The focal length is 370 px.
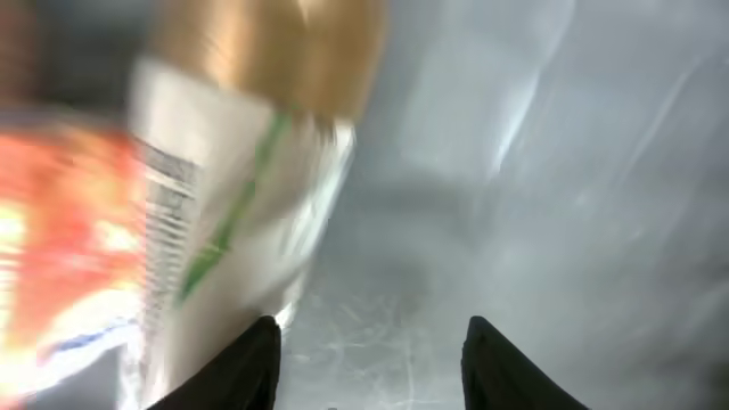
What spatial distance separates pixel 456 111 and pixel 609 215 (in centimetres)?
6.1

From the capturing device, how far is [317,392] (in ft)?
0.46

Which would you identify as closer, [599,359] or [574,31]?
[574,31]

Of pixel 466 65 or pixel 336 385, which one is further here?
pixel 336 385

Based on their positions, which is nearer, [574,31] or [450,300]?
[574,31]

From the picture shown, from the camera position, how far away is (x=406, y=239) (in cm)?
12.5

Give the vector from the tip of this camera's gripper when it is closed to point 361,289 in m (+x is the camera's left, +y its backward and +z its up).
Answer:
(0.000, -0.034, 0.004)

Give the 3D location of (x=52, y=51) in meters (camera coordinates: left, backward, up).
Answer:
(0.089, -0.104, 0.044)

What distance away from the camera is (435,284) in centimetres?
12.8

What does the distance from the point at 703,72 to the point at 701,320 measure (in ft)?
0.26

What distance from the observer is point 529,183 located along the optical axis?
0.389ft

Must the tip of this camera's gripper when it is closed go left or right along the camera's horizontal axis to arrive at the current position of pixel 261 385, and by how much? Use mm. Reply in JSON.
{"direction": "left", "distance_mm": 21}

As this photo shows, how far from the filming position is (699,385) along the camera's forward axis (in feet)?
0.42

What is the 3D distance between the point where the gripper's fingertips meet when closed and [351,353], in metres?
0.04

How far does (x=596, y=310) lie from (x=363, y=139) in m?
0.10

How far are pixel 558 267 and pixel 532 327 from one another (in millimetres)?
24

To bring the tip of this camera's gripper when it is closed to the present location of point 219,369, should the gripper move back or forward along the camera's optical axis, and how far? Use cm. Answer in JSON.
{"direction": "back", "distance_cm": 2.9}

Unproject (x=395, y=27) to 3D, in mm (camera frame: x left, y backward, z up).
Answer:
(-9, -111, 54)

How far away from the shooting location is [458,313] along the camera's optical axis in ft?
0.42

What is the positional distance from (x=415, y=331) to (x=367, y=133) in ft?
0.23

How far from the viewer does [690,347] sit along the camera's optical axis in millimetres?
125

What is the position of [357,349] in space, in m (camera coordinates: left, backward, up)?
(0.003, -0.135, -0.052)

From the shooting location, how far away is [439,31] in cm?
11.1

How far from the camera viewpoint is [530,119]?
114 mm

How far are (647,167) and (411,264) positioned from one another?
0.264ft
